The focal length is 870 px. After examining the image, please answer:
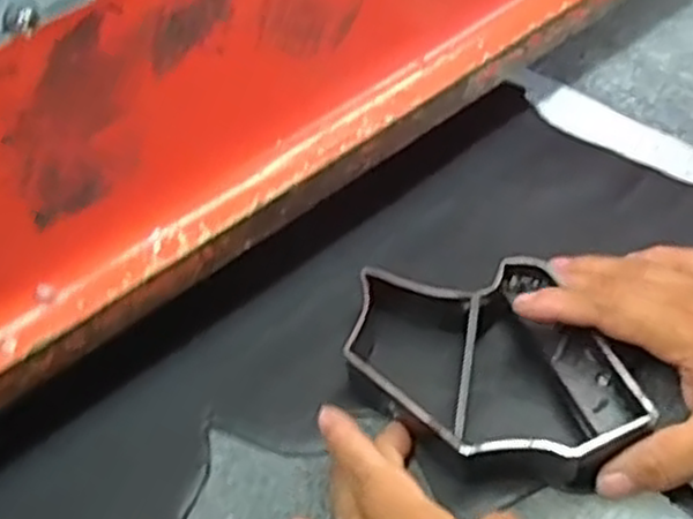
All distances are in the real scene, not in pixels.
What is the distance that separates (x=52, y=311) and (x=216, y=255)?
0.081 meters

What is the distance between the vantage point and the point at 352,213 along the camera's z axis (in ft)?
1.689

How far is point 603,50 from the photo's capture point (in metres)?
0.588

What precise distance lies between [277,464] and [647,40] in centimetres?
38.5

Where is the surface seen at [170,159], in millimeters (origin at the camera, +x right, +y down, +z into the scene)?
(-82, -47, 407)

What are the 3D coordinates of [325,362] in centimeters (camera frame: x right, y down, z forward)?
(-1.1, 5.4, 45.0)

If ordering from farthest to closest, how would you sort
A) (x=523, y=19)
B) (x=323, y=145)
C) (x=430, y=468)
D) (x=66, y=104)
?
(x=523, y=19)
(x=323, y=145)
(x=430, y=468)
(x=66, y=104)

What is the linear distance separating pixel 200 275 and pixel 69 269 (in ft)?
0.199

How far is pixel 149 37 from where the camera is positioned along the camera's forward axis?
0.361 meters

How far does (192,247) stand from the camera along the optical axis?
0.421 metres

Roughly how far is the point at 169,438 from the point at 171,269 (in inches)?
3.32

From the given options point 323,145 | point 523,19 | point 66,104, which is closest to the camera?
point 66,104

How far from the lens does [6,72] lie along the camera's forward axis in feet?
1.078

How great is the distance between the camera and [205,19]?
372mm

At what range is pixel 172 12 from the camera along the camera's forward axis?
361mm

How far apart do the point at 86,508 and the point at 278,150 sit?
19.6cm

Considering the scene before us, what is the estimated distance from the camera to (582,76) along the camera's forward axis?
0.574 m

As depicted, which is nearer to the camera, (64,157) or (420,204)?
(64,157)

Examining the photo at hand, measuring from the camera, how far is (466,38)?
490 mm

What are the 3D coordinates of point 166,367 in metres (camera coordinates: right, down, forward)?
(-0.093, 0.056, 0.450)

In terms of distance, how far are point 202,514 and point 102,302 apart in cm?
10.9

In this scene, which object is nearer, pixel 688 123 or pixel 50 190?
pixel 50 190

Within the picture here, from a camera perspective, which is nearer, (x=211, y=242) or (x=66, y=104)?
(x=66, y=104)
